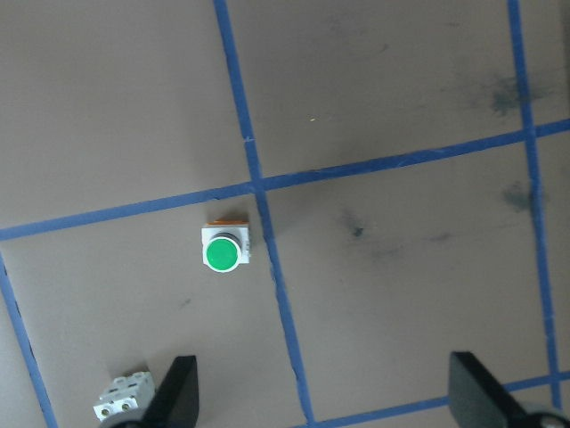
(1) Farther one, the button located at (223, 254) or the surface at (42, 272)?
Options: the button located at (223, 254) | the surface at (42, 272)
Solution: the surface at (42, 272)
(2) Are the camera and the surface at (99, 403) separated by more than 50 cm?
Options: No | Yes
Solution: No
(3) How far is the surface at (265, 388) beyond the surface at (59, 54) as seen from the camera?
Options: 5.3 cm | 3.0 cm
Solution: 5.3 cm
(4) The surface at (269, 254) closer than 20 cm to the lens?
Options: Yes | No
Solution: No
